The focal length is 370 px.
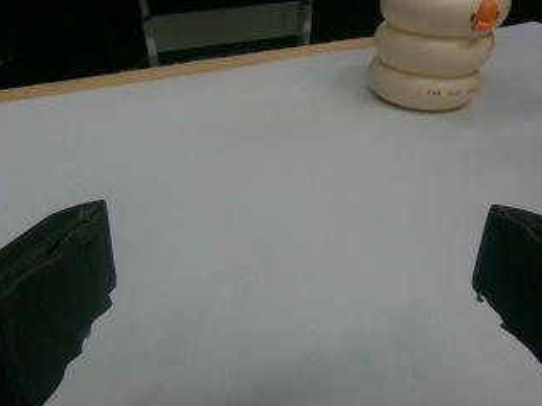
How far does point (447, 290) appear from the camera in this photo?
0.188m

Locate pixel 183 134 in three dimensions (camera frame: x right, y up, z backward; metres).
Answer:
(-0.073, 0.057, -0.306)

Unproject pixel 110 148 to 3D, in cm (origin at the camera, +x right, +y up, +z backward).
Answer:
(-12.8, 4.4, -28.9)

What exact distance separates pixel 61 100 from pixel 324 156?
266 mm

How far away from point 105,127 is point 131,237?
0.474 ft

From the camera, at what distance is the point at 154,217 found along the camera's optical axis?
0.227m

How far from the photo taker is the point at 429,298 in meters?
0.184

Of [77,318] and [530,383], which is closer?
[77,318]

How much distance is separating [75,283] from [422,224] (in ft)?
0.664

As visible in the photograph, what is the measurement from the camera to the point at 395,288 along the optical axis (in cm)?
18.8

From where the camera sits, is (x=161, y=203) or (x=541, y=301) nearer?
(x=541, y=301)

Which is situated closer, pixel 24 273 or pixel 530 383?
pixel 24 273

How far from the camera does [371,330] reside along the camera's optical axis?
0.557ft

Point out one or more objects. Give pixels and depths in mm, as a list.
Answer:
- holder (431, 65): 312 mm

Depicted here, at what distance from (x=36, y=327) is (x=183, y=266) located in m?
0.138

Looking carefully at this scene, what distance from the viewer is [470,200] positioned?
0.244 meters

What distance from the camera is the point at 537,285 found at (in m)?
0.075

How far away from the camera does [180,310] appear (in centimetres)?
17.6
